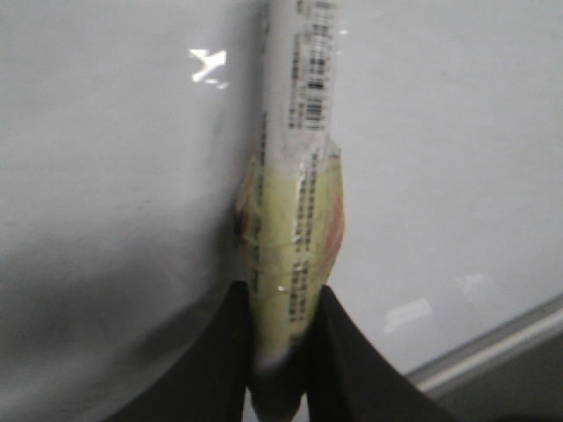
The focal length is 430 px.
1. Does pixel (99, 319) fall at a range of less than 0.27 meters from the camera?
Yes.
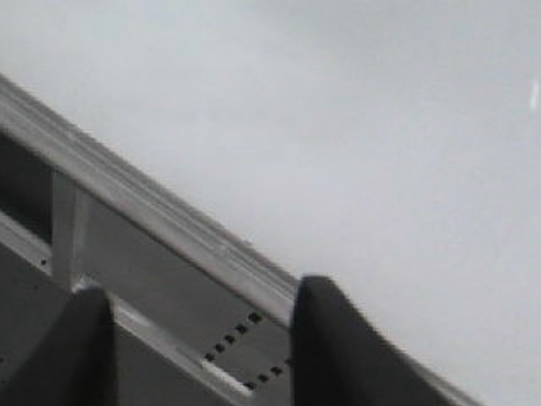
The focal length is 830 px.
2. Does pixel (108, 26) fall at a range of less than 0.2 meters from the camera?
No.
